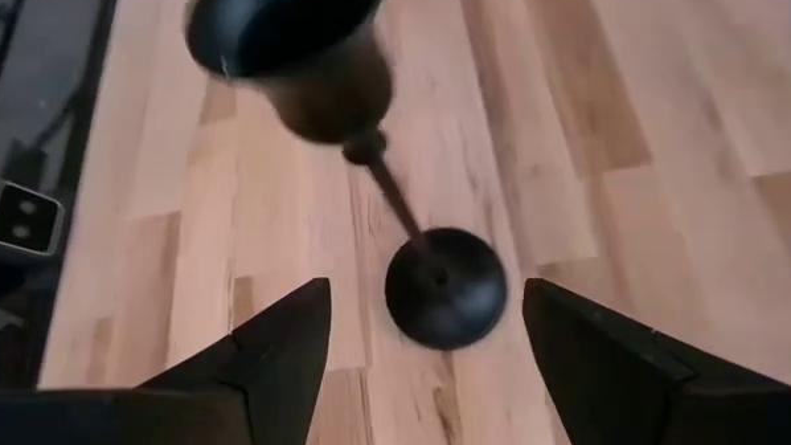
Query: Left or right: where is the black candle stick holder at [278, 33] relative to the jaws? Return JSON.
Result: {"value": "left"}
